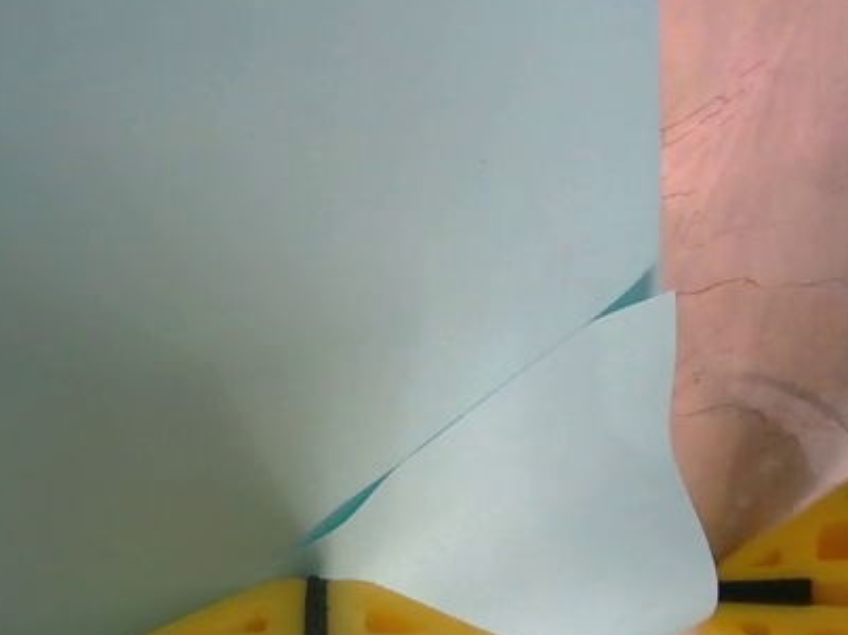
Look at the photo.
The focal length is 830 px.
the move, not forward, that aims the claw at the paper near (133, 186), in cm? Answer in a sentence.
Centering the claw on the paper near (133, 186) means moving it 1.4 cm to the left and 5.4 cm up.

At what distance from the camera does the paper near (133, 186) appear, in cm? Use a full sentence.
The distance between the camera and the paper near (133, 186) comes out to 6.2 cm.

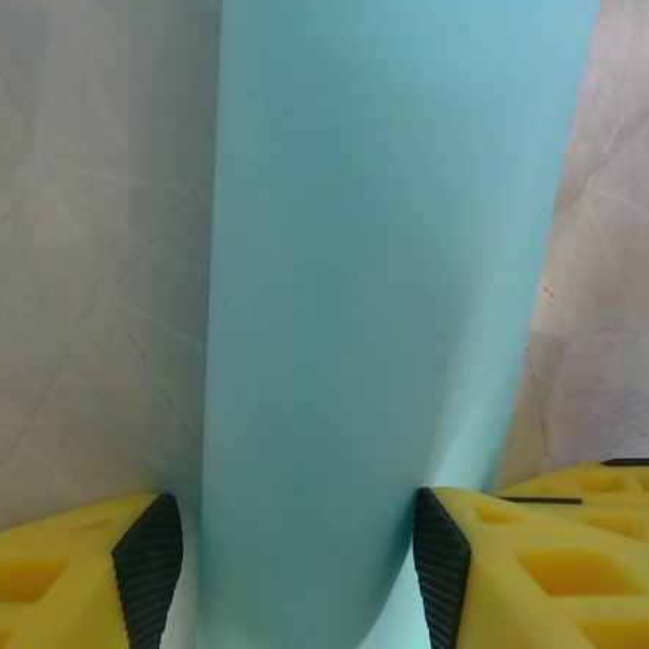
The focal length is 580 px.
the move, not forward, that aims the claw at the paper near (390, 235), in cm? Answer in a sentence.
Centering the claw on the paper means moving it 1.5 cm to the right and 4.3 cm up.

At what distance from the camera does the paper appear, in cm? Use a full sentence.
The distance between the camera and the paper comes out to 8.6 cm.

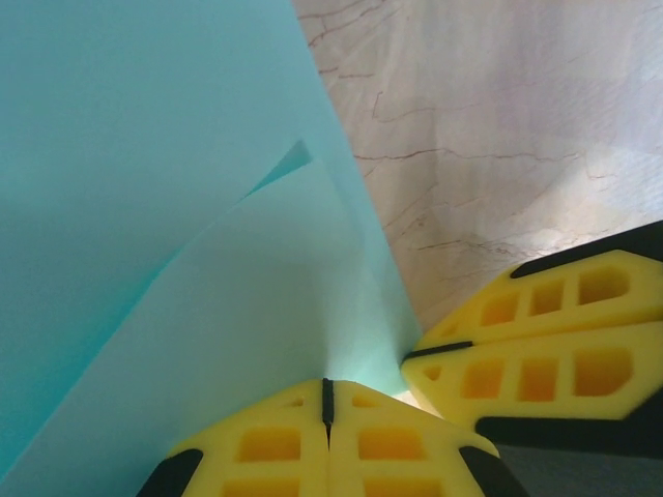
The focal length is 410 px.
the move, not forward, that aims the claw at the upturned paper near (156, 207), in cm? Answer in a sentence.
Centering the claw on the upturned paper near (156, 207) means moving it 2.5 cm to the left and 5.2 cm up.

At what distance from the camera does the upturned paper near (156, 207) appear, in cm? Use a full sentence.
The distance between the camera and the upturned paper near (156, 207) comes out to 5.8 cm.

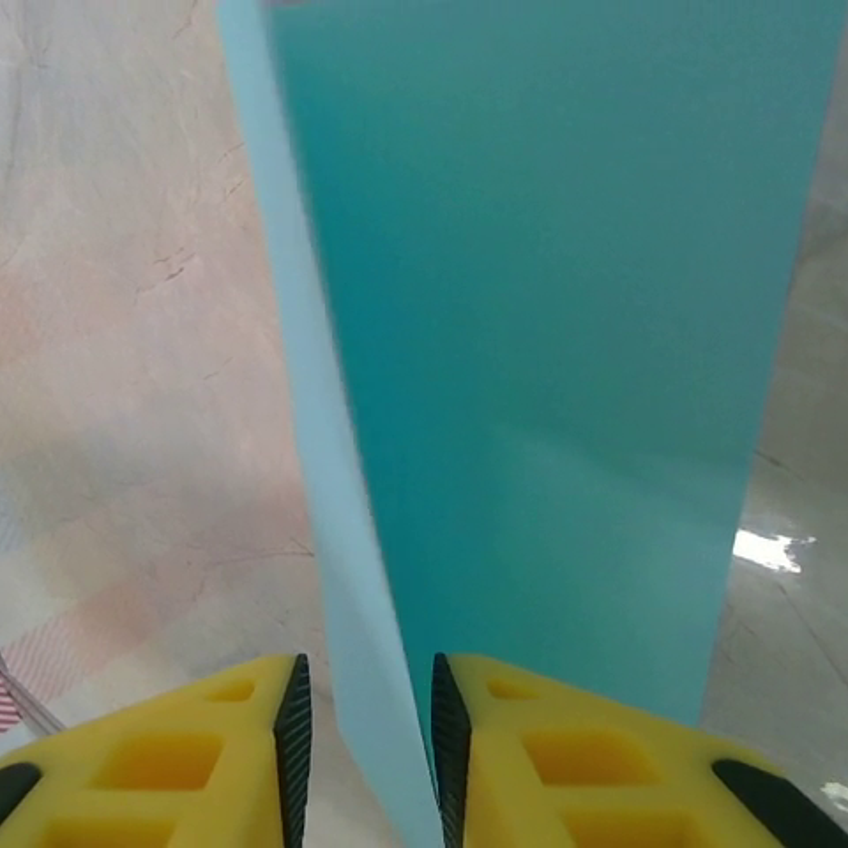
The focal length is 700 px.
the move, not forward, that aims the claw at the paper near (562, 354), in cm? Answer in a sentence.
Centering the claw on the paper near (562, 354) means moving it 2.9 cm to the right and 3.6 cm up.

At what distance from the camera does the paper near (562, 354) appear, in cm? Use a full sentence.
The distance between the camera and the paper near (562, 354) comes out to 10.6 cm.

